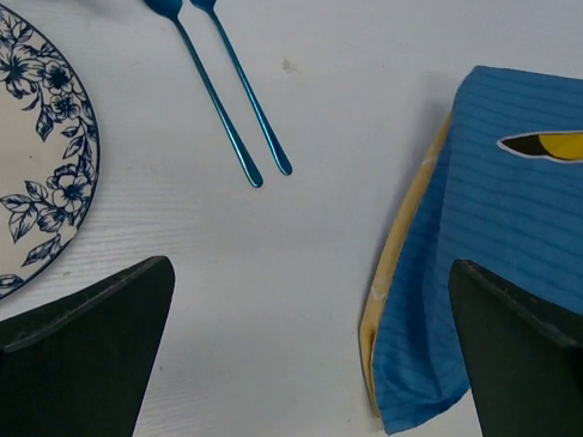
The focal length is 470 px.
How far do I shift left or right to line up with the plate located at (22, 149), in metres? 0.199 metres to the left.
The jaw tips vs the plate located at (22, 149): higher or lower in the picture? Lower.
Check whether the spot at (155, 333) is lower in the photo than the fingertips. Yes.
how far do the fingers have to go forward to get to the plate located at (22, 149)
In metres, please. Roughly 0.147 metres.
